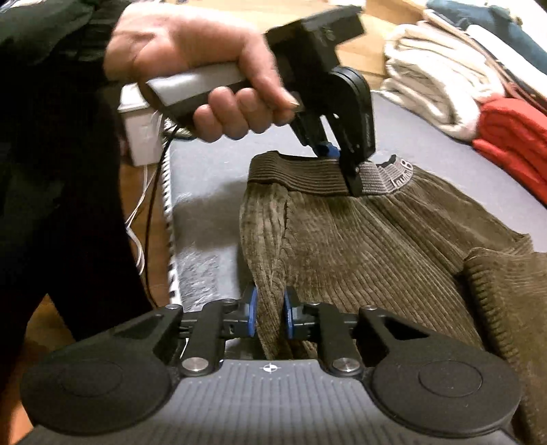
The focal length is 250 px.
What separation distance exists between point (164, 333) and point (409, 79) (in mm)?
1144

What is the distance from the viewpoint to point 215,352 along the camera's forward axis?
0.062m

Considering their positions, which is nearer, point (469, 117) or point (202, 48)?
point (202, 48)

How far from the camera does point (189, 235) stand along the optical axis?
0.881ft

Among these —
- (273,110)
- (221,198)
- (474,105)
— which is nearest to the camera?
(273,110)

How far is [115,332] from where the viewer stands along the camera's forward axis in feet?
0.212

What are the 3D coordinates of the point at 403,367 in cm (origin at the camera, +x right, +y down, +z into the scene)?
(3.3, 3.5, 5.1)

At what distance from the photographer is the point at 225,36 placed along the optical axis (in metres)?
0.137

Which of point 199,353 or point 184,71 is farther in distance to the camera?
point 184,71

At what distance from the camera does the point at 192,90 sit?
15.2cm

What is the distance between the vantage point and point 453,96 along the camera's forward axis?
2.050 feet

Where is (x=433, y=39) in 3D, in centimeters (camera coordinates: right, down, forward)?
(64.1, -75.2, 64.8)

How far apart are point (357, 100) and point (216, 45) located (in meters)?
0.111

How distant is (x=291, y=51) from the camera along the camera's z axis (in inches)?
6.69

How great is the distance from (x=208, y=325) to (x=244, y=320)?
0.018 meters

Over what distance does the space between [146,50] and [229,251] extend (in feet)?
0.645

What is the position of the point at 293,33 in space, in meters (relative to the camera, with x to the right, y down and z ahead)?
(0.016, -0.150, 0.154)

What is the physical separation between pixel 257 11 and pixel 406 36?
64.0cm

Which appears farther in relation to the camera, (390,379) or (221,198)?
(221,198)

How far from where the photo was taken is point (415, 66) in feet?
2.383

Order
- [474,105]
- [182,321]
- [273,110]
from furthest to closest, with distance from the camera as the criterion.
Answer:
1. [474,105]
2. [273,110]
3. [182,321]

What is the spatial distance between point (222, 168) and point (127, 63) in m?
0.261

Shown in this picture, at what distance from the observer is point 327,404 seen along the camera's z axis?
1.72 inches
